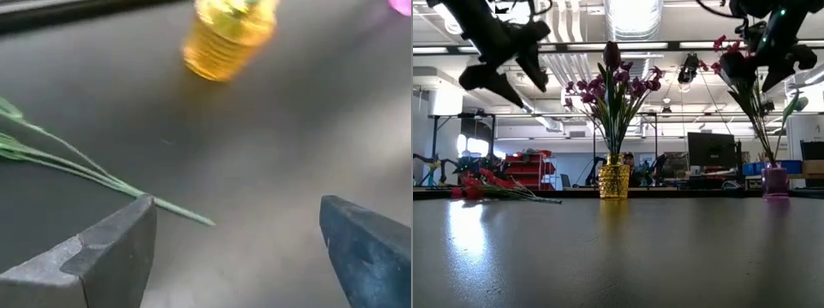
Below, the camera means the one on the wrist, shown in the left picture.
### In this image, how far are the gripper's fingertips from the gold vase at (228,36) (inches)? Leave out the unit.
8.5

